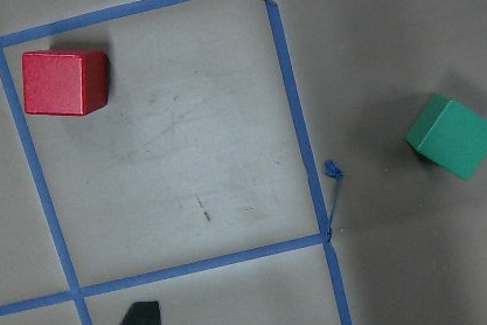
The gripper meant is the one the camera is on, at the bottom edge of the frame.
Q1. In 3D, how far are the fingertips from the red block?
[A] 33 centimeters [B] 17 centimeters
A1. [A]

